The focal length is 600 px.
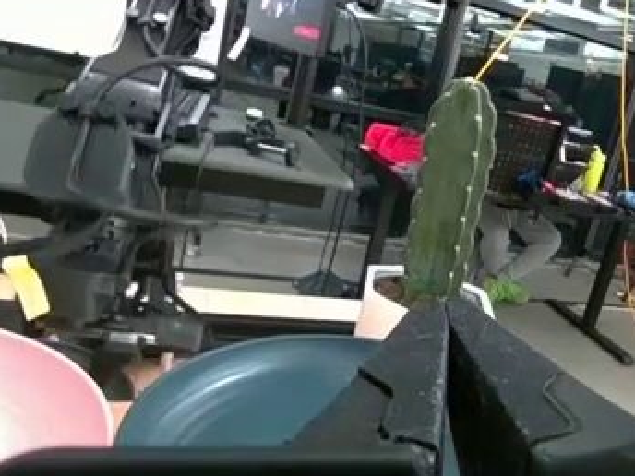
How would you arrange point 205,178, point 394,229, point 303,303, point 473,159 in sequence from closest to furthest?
point 473,159 < point 303,303 < point 205,178 < point 394,229

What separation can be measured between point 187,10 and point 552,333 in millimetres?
2908

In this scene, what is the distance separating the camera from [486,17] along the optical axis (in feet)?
11.718

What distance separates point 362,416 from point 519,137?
8.008 ft

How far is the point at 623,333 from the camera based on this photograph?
322.8 cm

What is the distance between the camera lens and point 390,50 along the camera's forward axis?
138.07 inches

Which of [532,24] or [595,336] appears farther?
[532,24]

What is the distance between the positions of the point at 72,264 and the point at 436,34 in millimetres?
3456

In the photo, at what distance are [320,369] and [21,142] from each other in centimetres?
96.1

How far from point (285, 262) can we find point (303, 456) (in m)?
3.173

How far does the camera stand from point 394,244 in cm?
300.1

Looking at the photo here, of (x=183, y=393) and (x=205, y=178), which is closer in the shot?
(x=183, y=393)

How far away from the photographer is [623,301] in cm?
373.1

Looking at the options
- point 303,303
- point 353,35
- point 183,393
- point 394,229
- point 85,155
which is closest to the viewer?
point 183,393

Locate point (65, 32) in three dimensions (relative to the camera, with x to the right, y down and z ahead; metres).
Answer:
(-1.108, -0.918, 2.767)

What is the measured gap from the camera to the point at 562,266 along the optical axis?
13.379 feet

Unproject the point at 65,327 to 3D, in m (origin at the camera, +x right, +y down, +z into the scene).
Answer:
(-0.173, 0.062, 0.441)

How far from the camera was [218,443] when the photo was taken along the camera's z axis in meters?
0.284

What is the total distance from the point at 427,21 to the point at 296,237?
151.5cm

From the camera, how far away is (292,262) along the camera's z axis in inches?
126.73

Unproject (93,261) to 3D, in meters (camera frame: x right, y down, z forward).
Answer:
(-0.150, 0.015, 0.425)

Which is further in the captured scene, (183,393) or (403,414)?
(183,393)

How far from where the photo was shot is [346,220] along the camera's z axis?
355.0cm
